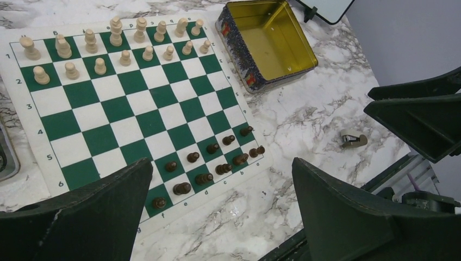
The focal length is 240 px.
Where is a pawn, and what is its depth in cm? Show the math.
Position in the image: (41, 75)
Endpoints: (34, 67), (46, 84)
Size in pixels = sqrt((46 - 34)^2 + (84 - 67)^2) = 21 px
Real size ≈ 2.6 cm
Distance from the camera = focal length * real size / size in pixels = 240 * 2.6 / 21 = 29.7 cm
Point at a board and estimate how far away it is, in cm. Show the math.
Position in the image: (160, 108)
Endpoints: (33, 152), (227, 66)
Size in pixels = sqrt((227 - 33)^2 + (152 - 66)^2) = 212 px
Real size ≈ 33.4 cm
Distance from the camera = focal length * real size / size in pixels = 240 * 33.4 / 212 = 37.8 cm
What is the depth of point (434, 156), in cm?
22.3
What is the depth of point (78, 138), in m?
0.321
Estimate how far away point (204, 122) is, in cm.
41.1
